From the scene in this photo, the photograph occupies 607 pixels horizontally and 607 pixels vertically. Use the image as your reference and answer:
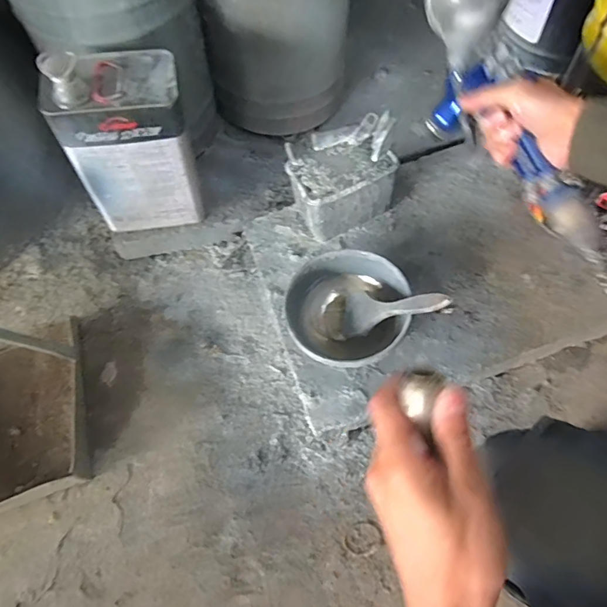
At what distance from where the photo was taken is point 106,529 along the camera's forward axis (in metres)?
0.630

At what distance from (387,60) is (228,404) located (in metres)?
0.762

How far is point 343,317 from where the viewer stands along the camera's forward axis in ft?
2.084

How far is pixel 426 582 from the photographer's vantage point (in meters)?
0.233

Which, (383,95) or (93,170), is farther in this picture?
(383,95)

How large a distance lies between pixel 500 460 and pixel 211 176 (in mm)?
685

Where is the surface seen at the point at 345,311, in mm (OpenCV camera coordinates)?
(61, 12, 636)

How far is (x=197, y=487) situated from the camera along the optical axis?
64.8cm

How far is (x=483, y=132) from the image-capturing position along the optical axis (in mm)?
468

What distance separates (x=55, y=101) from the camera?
1.798ft

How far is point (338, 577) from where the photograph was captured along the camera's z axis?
0.594m

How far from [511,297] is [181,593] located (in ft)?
2.036

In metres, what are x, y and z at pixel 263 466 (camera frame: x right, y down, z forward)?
(-0.060, 0.243, 0.656)

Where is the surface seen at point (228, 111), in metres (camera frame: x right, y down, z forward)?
(-0.143, -0.365, 0.834)

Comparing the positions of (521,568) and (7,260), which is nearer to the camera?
(521,568)

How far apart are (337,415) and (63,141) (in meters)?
0.517

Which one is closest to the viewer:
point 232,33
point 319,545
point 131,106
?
point 131,106

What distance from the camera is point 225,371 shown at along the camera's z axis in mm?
725

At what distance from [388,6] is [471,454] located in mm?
1053

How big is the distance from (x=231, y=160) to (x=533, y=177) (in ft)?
1.866

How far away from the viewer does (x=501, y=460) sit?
33.0cm

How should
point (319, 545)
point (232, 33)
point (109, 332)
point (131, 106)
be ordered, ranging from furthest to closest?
point (109, 332) > point (232, 33) > point (319, 545) > point (131, 106)

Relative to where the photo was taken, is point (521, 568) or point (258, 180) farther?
point (258, 180)
